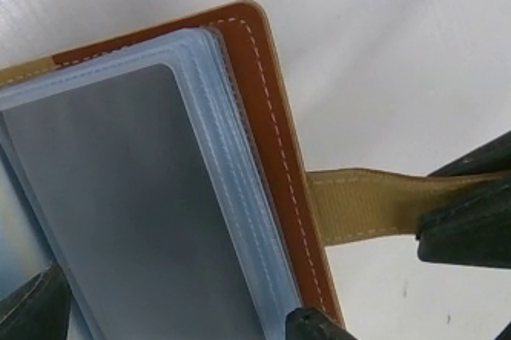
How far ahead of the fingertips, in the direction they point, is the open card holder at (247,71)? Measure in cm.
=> Roughly 3.2 cm
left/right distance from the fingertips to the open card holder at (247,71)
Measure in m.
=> 0.016 m to the right
